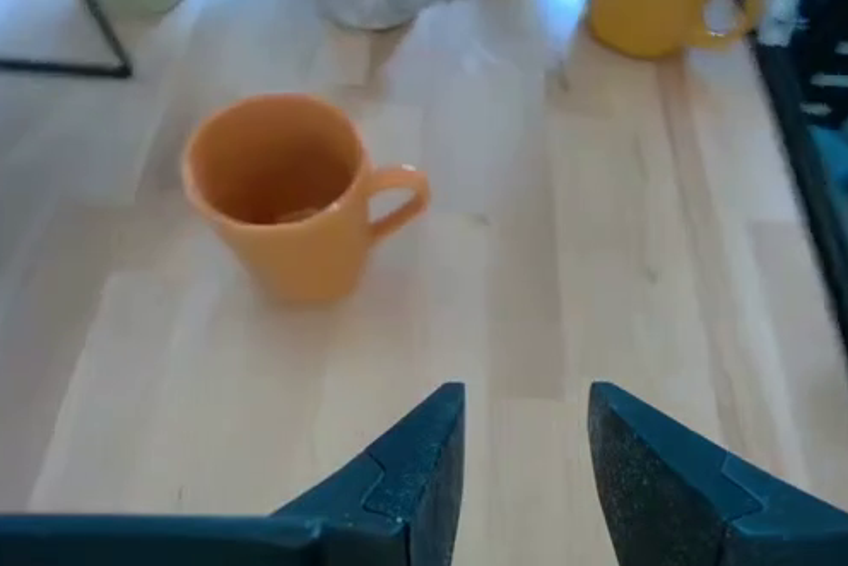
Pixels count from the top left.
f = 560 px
1. Distance the end effector must still advance to draw even with the orange mug at (284, 182) (meters)? Digits only.
0.239
2. In the image from the wrist camera, what shift lines the gripper up on the amber-yellow mug at (648, 24) (meters)?
right 0.130, up 0.118
3. Work out how far left or right the orange mug at (284, 182) is from the claw. Use meters.
left 0.124
4. Along the approach axis only, how far from the fingertips to the amber-yellow mug at (648, 24) (meters)? Digits only.
0.399
